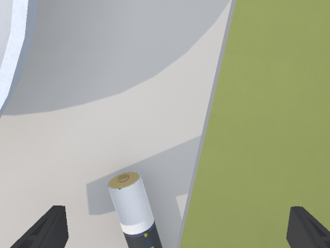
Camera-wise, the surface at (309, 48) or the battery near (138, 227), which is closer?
Between the surface at (309, 48) and the battery near (138, 227), the one more in the foreground is the battery near (138, 227).
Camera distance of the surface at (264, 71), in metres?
The range from the camera to the surface at (264, 71) is 1.091 m.
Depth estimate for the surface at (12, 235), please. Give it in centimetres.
The distance between the lens and the surface at (12, 235) is 16.3 cm.
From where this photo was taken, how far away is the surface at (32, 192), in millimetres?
The surface at (32, 192) lies at roughly 157 mm from the camera.
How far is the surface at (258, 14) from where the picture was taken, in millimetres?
From the viewpoint of this photo, the surface at (258, 14) is 1038 mm away.
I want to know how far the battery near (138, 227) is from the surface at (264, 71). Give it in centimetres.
The estimated distance from the surface at (264, 71) to the battery near (138, 227) is 101.4 cm.
